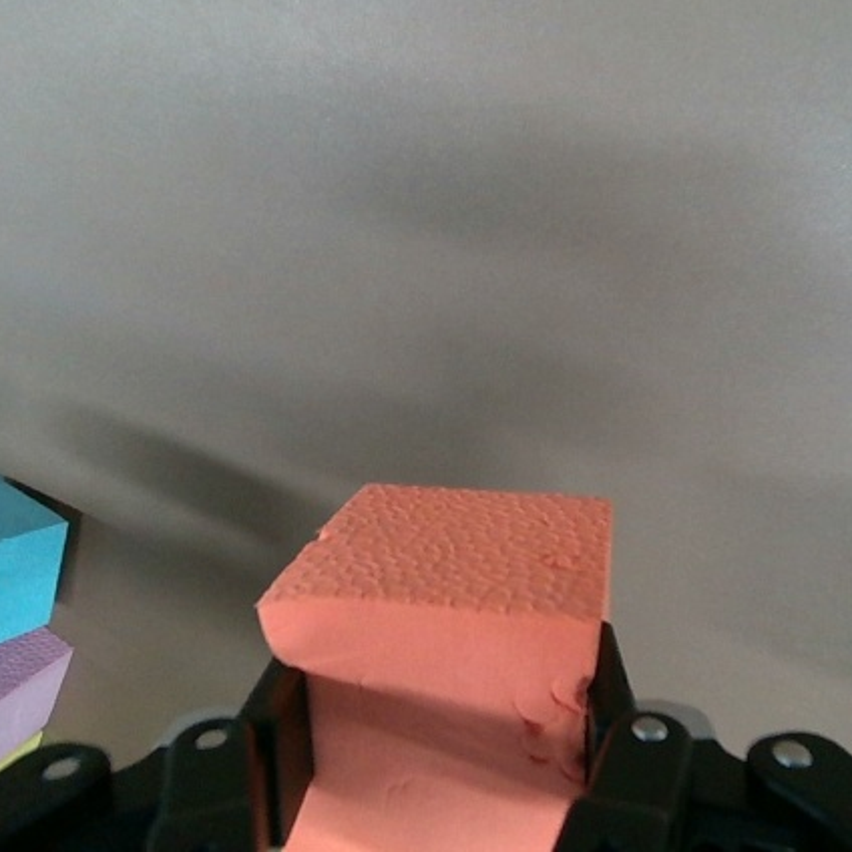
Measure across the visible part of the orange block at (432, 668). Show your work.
Physical size ≈ 5.1 cm
Opposite edges: (300, 668), (593, 668)
Apparent size = 593 - 300 = 293 px
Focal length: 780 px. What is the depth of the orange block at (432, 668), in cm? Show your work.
Depth = focal length × physical size / apparent size = 780 × 5.1 / 293 = 13.6 cm
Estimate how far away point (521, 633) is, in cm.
12.6
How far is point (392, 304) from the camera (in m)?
0.326
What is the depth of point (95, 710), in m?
0.436
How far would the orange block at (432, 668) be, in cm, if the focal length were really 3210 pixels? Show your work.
Depth = focal length × physical size / apparent size = 3210 × 5.1 / 293 = 55.9 cm
